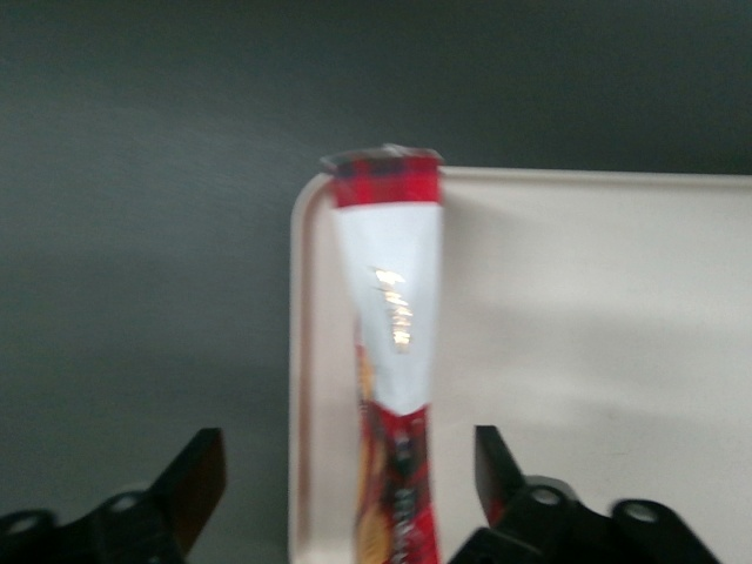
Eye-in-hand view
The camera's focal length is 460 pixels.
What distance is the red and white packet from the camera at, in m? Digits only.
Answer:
0.150
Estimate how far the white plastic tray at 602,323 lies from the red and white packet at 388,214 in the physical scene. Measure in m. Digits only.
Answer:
0.177
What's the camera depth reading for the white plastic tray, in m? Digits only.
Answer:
0.265
